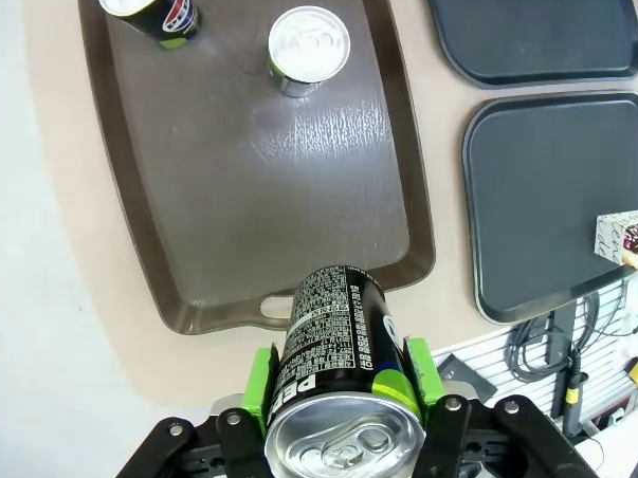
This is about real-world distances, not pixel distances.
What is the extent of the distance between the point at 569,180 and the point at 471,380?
1.341ft

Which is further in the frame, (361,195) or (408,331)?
(408,331)

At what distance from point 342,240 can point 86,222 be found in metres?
0.272

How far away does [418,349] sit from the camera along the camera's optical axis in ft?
0.418

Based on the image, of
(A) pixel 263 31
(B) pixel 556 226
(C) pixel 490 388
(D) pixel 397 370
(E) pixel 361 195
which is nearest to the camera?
(D) pixel 397 370

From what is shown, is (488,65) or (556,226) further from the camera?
(556,226)

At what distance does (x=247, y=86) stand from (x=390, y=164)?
0.513 feet

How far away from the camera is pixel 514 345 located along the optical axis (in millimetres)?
614

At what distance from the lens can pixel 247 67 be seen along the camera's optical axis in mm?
327

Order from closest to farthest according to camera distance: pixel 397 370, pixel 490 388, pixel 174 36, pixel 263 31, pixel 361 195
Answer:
pixel 397 370 < pixel 174 36 < pixel 263 31 < pixel 361 195 < pixel 490 388

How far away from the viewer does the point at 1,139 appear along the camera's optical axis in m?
0.317

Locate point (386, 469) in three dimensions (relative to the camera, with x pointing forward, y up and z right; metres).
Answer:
(0.102, -0.070, 0.021)

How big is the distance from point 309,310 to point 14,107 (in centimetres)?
40.8

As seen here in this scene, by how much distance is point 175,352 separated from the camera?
407 millimetres

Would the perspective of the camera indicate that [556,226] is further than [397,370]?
Yes

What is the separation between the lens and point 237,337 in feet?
1.333

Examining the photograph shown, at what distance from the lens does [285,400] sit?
104 mm

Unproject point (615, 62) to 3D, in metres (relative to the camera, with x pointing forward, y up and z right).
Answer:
(0.352, 0.232, 0.386)

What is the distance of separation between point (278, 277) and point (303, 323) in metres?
0.248

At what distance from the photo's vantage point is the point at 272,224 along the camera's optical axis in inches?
14.65

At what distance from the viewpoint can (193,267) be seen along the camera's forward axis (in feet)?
1.235

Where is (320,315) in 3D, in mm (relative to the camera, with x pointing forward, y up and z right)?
(142, -29, 0)

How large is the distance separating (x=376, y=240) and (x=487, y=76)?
211mm
